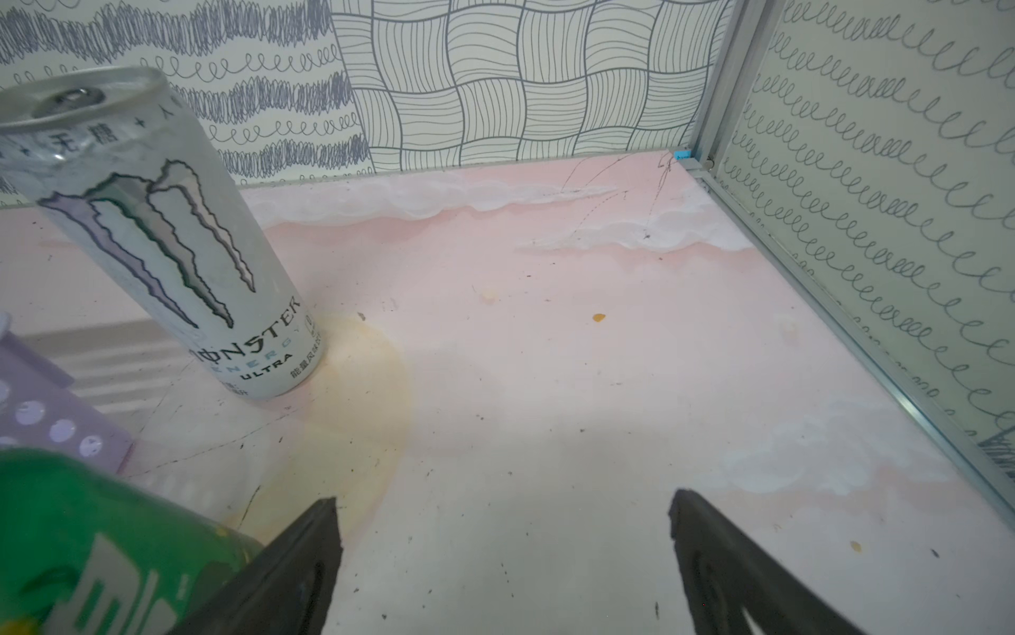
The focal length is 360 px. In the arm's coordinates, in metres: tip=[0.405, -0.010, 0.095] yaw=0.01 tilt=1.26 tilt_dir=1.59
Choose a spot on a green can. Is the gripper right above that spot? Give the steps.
Green can: pixel (114, 561)
Where the gripper would land: (507, 582)
Error right in the picture ~ -0.090 m
Error up in the picture ~ -0.013 m (measured in the arm's xy plane; from this camera angle, the point appears above the landing spot)
Picture right, in the arm's axes = (cos(yaw), sin(yaw)) = (cos(0.01), sin(0.01)) = (1.000, 0.010)
Picture up, in the arm's axes = (-sin(yaw), cos(yaw)) = (-0.010, 1.000)
Move = error right * picture right + error up * picture up = -0.090 * (1.000, 0.010) + (-0.013) * (-0.010, 1.000) = (-0.090, -0.014) m
Target = tip + move = (0.405, -0.010) + (-0.090, -0.014) = (0.315, -0.024) m
Distance to move = sqrt((-0.090)**2 + (-0.014)**2) = 0.091 m
Lined up (within 0.02 m)? 0.091 >= 0.02, so no
